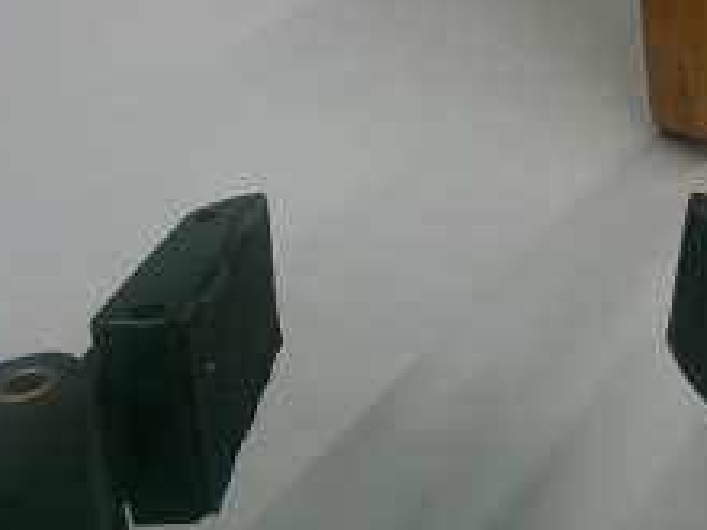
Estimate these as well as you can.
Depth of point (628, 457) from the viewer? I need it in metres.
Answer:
0.119
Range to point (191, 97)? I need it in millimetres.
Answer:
175
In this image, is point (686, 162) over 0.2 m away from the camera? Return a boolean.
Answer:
false
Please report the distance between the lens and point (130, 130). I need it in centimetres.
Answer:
17.0
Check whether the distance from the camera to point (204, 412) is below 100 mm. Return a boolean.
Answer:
true
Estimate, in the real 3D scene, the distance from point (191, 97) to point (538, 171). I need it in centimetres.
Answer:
8.5
